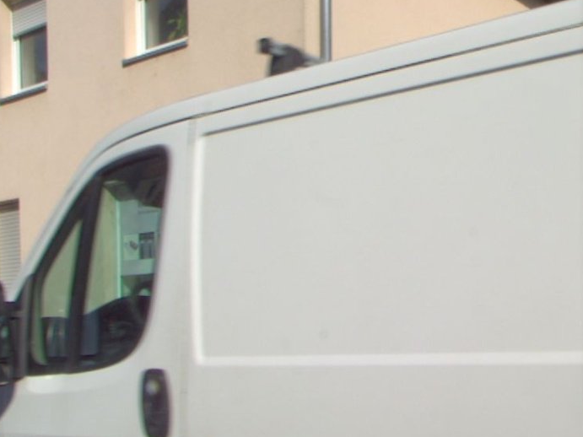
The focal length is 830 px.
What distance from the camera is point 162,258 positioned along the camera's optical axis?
2.70 m

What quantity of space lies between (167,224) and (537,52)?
4.22 ft

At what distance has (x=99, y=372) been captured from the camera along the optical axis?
9.59 feet

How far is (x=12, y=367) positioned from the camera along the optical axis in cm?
321

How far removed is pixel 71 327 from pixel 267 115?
1.15 m

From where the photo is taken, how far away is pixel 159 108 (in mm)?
2858

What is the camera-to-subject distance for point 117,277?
8.85ft

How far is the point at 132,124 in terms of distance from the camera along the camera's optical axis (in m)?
2.96

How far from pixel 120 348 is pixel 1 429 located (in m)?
0.81

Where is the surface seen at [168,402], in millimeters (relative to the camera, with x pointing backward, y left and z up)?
(-2604, 381, -551)

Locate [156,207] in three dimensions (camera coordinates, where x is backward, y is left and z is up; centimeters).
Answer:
(-270, 41, 3)

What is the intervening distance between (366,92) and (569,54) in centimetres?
59

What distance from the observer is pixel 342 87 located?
7.74 ft

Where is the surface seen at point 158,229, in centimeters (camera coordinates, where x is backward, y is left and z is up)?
(-280, 42, -4)

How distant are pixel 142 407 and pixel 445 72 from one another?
1428mm

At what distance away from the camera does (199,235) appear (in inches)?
105

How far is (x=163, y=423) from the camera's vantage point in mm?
2637

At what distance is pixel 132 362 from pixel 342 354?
0.85m
